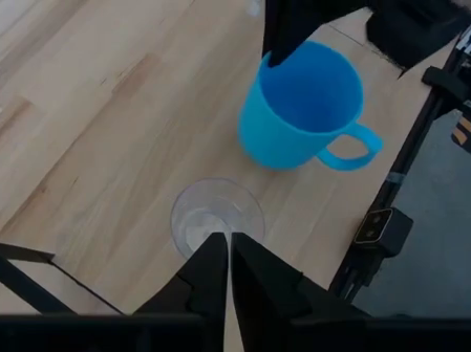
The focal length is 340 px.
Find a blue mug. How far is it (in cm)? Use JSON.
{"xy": [303, 106], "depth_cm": 31.7}
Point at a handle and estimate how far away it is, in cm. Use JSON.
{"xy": [357, 131], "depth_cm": 26.8}
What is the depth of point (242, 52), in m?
0.40
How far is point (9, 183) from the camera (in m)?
0.38
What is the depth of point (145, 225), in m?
0.34
